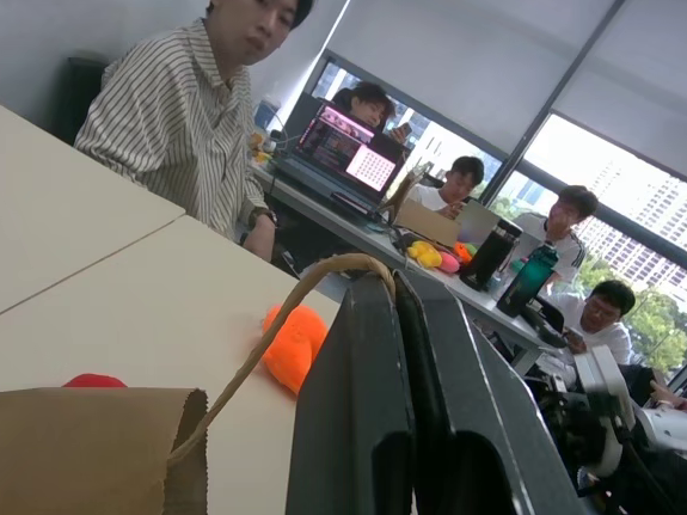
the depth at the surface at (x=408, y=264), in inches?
About 49.0in.
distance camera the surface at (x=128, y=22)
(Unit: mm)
Approximately 916mm.
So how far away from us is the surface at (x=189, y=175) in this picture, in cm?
The camera is 89.6cm from the surface at (x=189, y=175).
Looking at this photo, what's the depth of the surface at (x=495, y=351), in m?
0.071m.
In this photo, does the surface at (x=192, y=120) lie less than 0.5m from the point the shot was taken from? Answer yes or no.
no
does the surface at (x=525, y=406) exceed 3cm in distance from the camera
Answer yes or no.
yes
